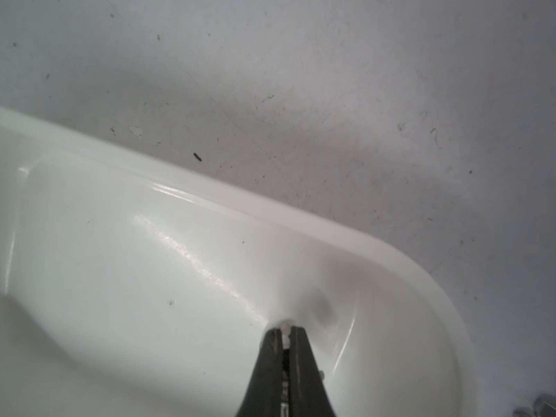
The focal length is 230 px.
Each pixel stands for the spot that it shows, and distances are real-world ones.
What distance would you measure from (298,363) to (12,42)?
8.10 inches

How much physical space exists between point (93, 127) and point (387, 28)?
16.1 cm

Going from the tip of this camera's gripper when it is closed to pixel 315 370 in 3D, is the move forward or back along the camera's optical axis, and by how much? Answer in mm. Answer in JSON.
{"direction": "back", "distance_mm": 24}

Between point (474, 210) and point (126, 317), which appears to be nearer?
point (474, 210)

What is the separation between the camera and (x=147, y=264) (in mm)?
135

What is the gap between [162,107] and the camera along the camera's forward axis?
0.418ft

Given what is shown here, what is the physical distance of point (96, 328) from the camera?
0.142 metres

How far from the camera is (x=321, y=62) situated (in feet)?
0.387

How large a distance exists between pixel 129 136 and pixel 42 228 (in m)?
0.072

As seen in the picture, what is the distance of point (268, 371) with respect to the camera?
7.0 cm

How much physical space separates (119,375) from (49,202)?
0.335 feet

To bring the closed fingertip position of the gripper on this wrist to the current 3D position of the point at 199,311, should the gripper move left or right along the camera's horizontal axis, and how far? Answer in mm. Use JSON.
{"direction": "left", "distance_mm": 49}

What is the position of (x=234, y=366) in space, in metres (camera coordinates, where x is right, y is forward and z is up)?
(-0.026, 0.140, -0.087)

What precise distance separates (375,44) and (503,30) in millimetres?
61

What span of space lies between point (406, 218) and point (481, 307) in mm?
63

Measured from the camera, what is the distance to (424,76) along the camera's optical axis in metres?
0.114

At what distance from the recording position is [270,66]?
0.120 m

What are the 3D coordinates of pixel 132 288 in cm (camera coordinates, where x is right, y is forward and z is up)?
(-8.3, 13.8, -4.3)

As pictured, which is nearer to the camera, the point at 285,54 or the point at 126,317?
the point at 285,54

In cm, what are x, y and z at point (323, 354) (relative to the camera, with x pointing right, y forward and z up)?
(2.7, 13.4, -7.9)

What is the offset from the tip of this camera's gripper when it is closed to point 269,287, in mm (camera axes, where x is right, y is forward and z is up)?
(-9, 36, 9)

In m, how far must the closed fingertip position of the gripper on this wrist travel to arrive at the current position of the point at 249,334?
0.049

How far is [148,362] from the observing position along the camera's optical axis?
14.2cm

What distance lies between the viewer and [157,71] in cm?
12.6
